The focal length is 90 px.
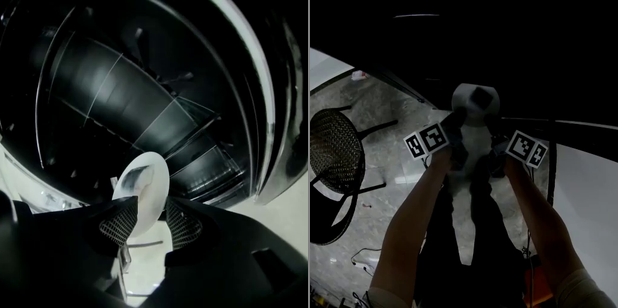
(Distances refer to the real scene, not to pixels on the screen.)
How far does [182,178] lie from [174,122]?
0.808 ft

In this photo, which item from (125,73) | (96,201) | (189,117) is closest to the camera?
(96,201)

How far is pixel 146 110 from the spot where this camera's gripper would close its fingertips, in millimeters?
315

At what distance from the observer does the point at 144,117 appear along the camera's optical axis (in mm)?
347

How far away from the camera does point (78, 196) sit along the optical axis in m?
0.171

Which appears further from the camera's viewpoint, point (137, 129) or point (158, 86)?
point (137, 129)

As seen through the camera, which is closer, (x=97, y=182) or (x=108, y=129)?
(x=97, y=182)

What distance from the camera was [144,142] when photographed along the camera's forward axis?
41.7 centimetres

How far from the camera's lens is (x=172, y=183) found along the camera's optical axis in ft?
1.354

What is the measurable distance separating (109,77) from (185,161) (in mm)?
427

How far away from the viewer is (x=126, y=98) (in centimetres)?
29.9

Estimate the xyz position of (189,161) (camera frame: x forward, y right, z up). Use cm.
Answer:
(34.5, 13.8, -2.9)

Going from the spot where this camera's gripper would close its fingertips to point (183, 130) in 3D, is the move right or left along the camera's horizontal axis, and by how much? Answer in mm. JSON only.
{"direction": "right", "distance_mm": 143}

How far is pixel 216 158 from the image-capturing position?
1.077ft

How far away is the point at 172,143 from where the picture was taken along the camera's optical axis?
0.423 meters

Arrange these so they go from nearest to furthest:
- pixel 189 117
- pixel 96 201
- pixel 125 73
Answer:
pixel 96 201 < pixel 125 73 < pixel 189 117

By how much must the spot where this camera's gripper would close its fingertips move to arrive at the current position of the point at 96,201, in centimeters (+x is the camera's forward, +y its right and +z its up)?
(8.8, -13.7, -7.2)

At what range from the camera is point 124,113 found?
333mm

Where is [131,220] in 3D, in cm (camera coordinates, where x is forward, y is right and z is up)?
(8.4, -2.3, -7.1)

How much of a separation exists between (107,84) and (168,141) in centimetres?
34.4

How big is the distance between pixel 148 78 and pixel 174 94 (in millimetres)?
108

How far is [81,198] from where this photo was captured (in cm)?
17.5

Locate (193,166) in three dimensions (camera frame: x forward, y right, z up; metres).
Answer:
(0.355, 0.160, -0.050)

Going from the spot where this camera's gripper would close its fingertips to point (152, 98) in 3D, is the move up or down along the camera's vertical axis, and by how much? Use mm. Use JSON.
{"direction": "up", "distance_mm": 256}

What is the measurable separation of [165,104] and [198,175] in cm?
33.2

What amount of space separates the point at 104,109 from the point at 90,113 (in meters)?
0.073
